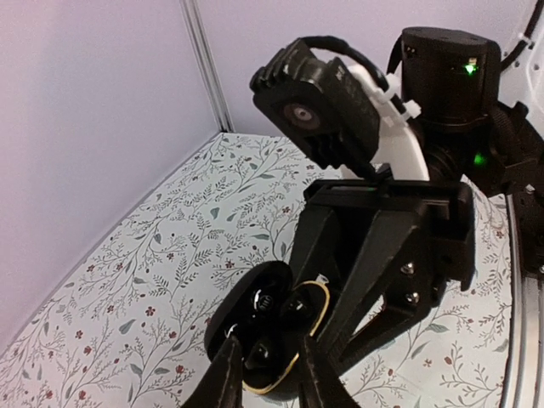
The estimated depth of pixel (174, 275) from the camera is 432 mm.
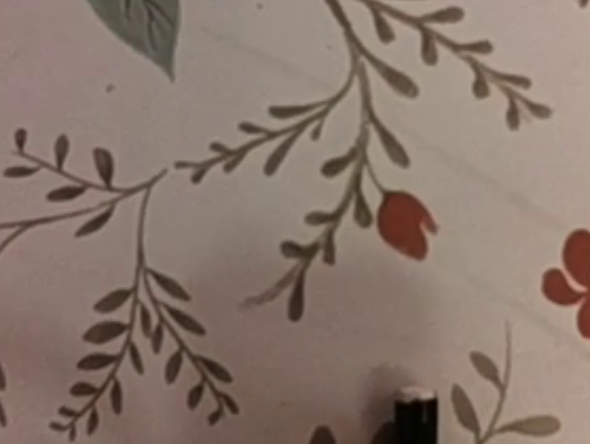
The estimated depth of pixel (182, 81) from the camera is 109 mm.
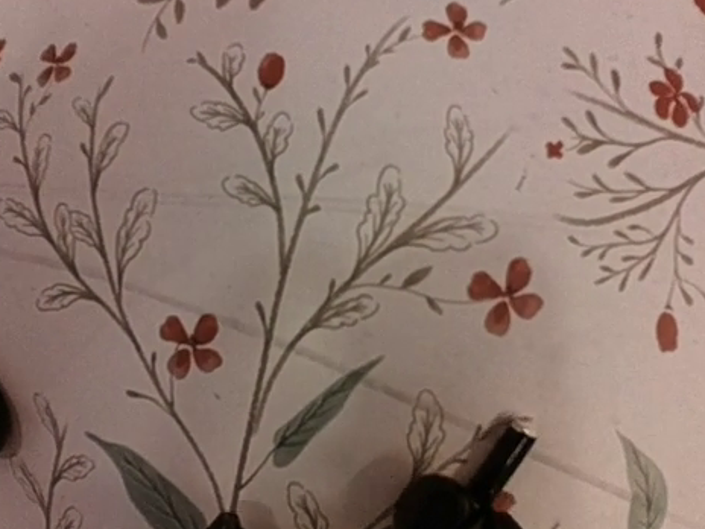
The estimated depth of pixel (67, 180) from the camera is 104 mm.
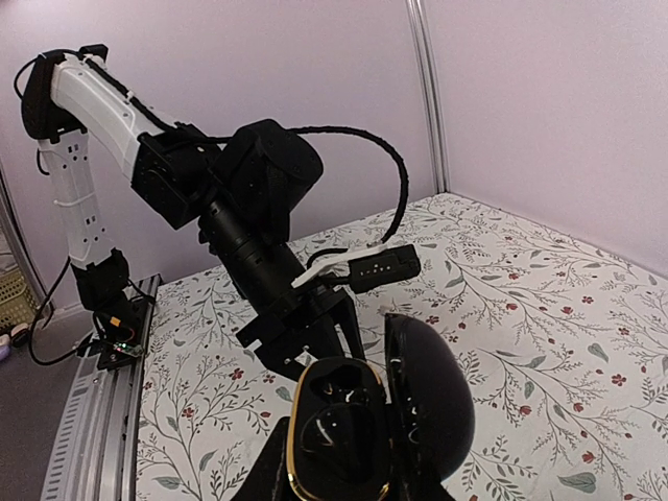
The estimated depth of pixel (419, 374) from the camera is 80 mm.
